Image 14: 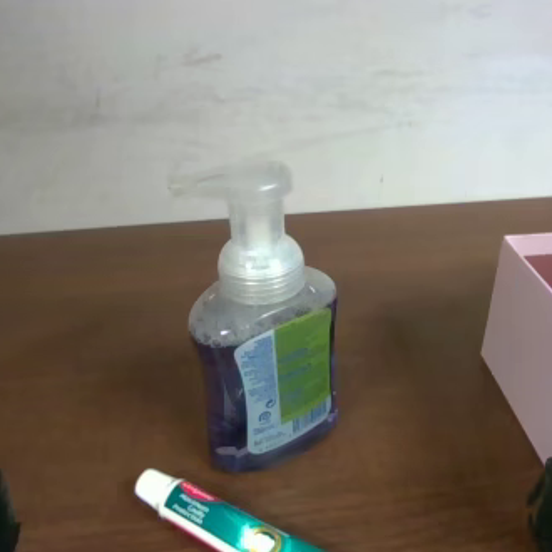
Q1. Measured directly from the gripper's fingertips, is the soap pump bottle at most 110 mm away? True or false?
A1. False.

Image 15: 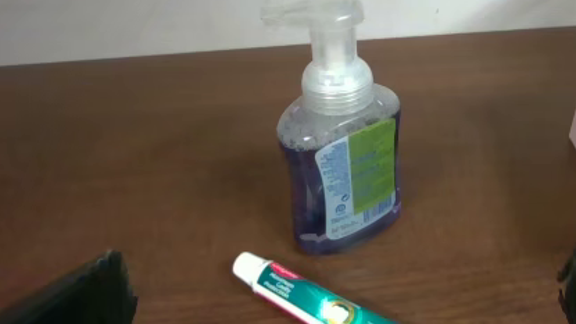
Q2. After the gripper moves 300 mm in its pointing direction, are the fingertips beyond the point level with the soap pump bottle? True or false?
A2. True.

